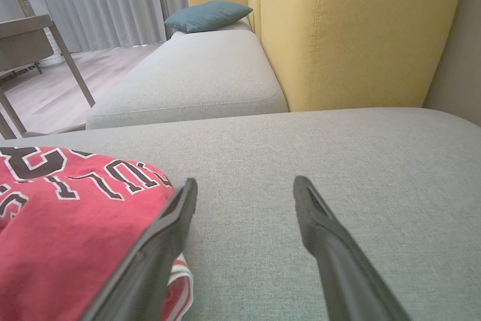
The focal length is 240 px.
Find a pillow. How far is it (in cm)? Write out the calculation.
Pixel: (201, 18)
Edges: (171, 26), (246, 6)
Apparent span = sqrt((246 - 171)^2 + (26 - 6)^2) = 78 px
Real span ≈ 52.3 cm
Depth = focal length * real span / apparent span = 240 * 52.3 / 78 = 160.9 cm
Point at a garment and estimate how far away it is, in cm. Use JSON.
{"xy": [43, 211], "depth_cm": 13.7}
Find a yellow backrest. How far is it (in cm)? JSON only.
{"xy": [352, 26], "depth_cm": 45.5}
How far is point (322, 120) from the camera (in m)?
0.41
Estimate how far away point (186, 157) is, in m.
0.33
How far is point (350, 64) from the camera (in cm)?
49.7
